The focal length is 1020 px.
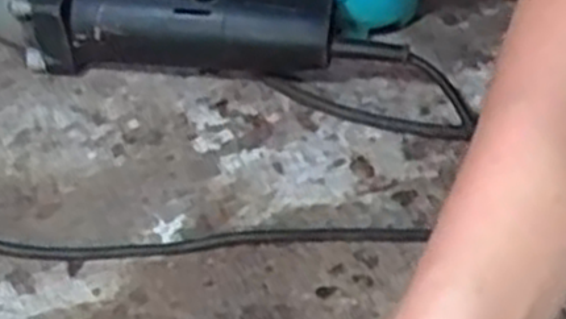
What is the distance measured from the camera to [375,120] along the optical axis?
0.679 meters

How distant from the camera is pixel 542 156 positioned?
329 millimetres

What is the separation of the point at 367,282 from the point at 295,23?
17.9 centimetres

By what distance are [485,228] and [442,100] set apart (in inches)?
15.38

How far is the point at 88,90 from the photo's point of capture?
27.75 inches

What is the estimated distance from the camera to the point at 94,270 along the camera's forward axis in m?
0.593

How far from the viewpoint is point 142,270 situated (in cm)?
59.3

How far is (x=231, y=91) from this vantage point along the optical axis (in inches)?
27.50

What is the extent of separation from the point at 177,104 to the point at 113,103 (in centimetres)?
4.4

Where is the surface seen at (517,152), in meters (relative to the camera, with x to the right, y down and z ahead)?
(0.075, -0.002, 0.332)

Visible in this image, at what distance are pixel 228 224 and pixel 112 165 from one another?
0.090 meters

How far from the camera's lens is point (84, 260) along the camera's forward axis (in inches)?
23.47

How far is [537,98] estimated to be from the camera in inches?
13.33

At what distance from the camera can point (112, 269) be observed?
1.949 ft

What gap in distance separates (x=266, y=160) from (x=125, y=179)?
0.091 m

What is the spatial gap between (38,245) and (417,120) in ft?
0.851

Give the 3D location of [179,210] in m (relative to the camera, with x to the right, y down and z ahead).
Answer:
(-0.064, 0.031, 0.626)

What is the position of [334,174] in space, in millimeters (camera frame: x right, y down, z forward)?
(33, 10, 648)
